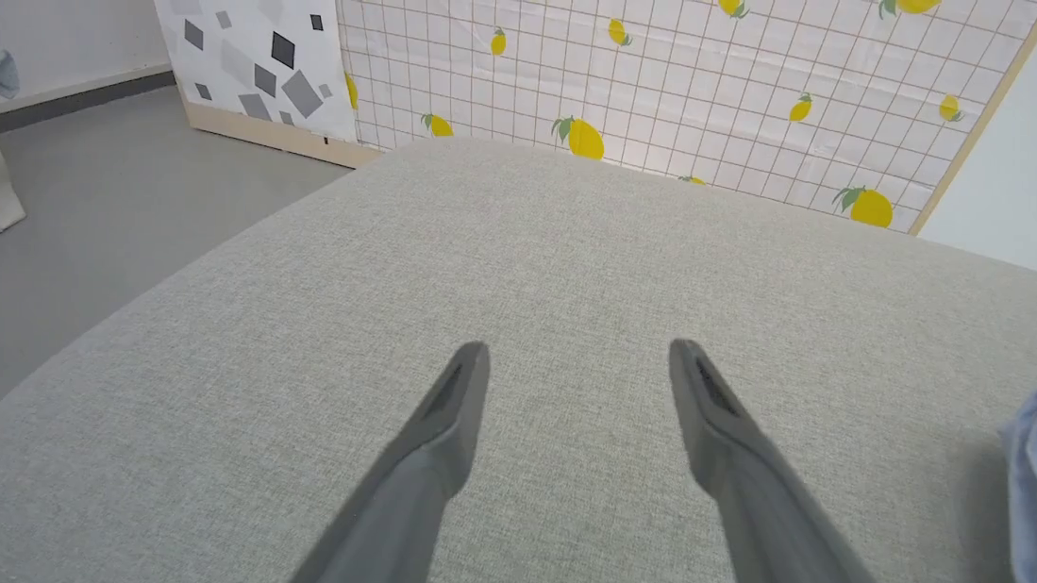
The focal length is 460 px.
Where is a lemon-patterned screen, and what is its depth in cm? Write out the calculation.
Position in the image: (713, 85)
Opposite edges: (356, 116), (985, 116)
Size in the image = 985 - 356 = 629 px
Actual size ≈ 126.8 cm
Distance = focal length · actual size / size in the image = 460 · 126.8 / 629 = 92.7 cm
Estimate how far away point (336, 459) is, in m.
0.20
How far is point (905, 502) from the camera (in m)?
0.20
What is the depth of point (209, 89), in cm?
115.9
